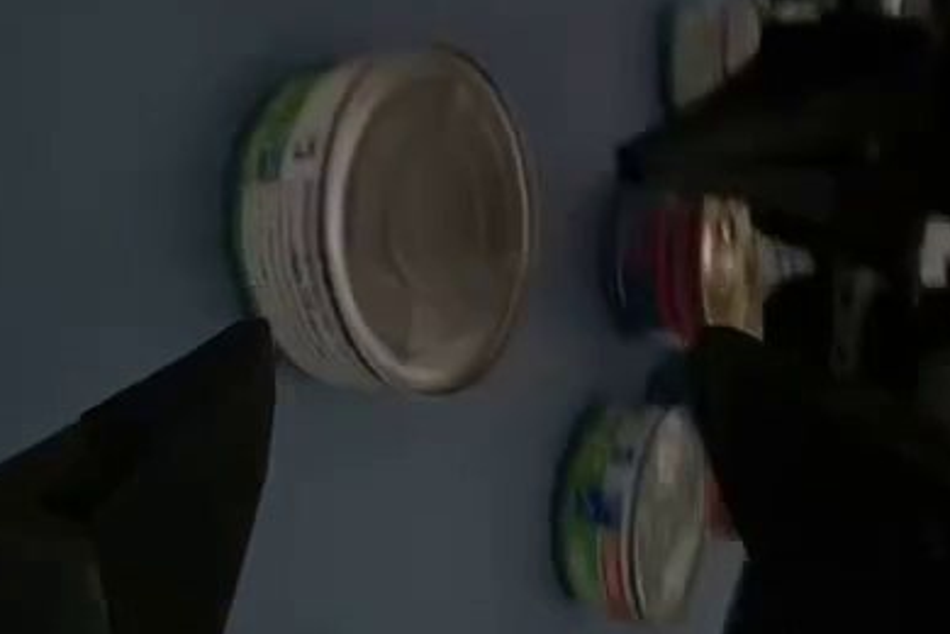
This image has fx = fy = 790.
The green label at pixel (276, 137): how far above or below the gripper axis, as the wrist camera sees it?
Answer:
0.5 inches up
Determine the axial distance between the fingertips and the green label at pixel (276, 137).
Answer:
3.2 inches
Relative to the gripper, is the green label at pixel (276, 137) on the left? (Y/N)
Answer:
Y
